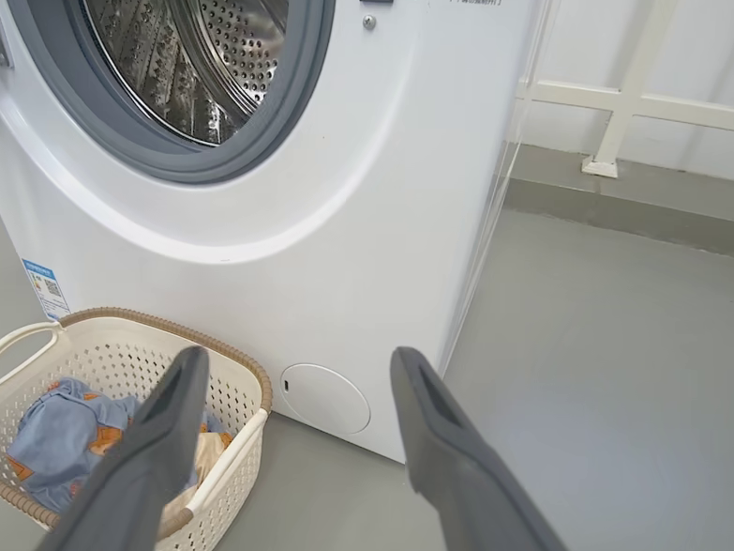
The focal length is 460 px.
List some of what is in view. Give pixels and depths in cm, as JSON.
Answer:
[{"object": "steel drum", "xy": [191, 33], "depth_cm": 62.3}]

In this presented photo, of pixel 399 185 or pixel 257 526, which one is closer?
pixel 399 185

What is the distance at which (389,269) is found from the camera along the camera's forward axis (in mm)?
373

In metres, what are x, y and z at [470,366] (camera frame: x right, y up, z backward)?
(0.139, -0.126, -0.676)

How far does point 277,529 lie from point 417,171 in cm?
36.6

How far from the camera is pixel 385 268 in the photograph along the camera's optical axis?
0.375 metres

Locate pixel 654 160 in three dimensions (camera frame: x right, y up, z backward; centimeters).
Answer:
(64.4, 26.1, -117.4)

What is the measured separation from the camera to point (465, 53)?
10.93 inches

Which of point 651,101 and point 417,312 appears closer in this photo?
point 417,312

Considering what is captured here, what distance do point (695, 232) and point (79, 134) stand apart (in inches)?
43.23

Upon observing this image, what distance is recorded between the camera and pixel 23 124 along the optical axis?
0.442 metres

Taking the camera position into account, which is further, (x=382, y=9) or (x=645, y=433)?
(x=645, y=433)

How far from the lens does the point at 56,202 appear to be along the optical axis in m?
0.472

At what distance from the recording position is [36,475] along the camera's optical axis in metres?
0.380

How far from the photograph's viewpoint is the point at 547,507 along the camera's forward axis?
51.4 cm

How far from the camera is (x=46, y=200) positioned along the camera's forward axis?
47.6 cm

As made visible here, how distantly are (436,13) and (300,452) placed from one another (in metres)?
0.444

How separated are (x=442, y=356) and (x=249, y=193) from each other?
217mm
